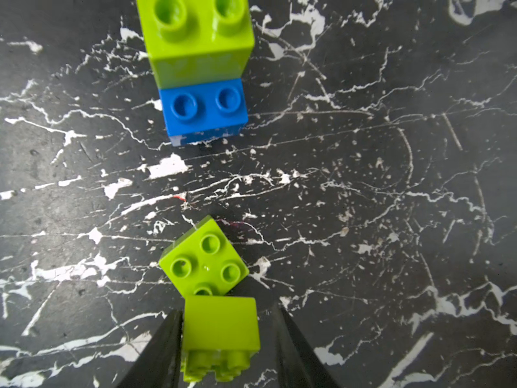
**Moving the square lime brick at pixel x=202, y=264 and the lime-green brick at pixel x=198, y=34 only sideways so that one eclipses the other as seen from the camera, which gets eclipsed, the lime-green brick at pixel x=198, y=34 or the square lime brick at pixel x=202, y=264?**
the square lime brick

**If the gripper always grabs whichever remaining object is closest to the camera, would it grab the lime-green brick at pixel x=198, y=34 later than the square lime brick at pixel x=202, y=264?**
no

